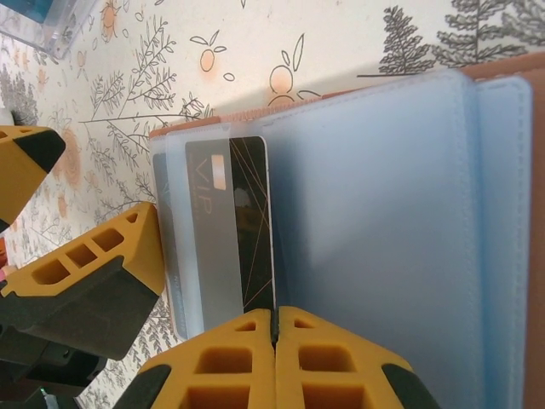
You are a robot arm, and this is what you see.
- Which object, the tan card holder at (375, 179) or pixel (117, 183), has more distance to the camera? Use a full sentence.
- Of the tan card holder at (375, 179) and pixel (117, 183), the one farther from the camera is pixel (117, 183).
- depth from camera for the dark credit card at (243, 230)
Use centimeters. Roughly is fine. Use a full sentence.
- The image puts the dark credit card at (243, 230) at a depth of 10 cm.
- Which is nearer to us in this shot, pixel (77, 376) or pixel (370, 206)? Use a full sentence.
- Of pixel (77, 376) and pixel (370, 206), the lower depth value goes to pixel (370, 206).
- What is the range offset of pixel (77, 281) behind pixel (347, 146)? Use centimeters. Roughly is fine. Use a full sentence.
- Pixel (77, 281) is more remote from the camera than pixel (347, 146) by 4 cm.
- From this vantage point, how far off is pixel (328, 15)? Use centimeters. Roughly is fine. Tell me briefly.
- The camera sees pixel (328, 15) at a depth of 9 cm.
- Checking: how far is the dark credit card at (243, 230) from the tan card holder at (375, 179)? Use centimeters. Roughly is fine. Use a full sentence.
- In the real scene, the dark credit card at (243, 230) and the tan card holder at (375, 179) are separated by 4 cm, point to point.
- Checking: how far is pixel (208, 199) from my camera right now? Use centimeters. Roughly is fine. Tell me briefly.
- Measured from the camera, pixel (208, 199) is 11 cm away.
